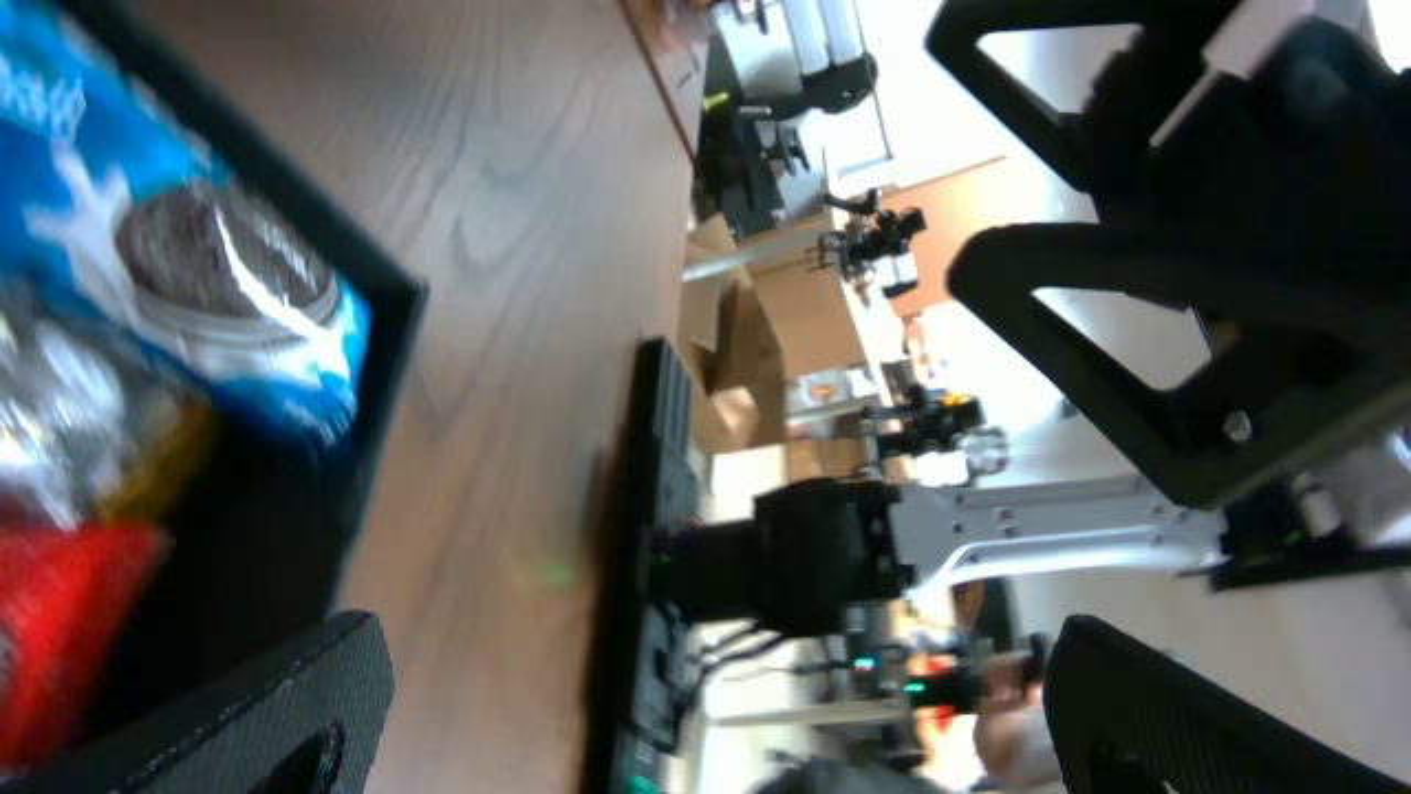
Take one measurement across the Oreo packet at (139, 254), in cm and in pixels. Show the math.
Real size ≈ 4.0 cm
Opposite edges: (85, 315), (222, 163)
Apparent size = sqrt((222 - 85)^2 + (315 - 163)^2) = 205 px
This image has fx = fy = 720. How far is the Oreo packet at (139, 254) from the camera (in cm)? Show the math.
Depth = focal length * real size / apparent size = 720 * 4.0 / 205 = 14.0 cm
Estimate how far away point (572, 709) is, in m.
0.380
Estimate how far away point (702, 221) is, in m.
3.507
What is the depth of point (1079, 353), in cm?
14.2
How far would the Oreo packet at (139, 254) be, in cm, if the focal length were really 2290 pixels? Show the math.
Depth = focal length * real size / apparent size = 2290 * 4.0 / 205 = 44.7 cm
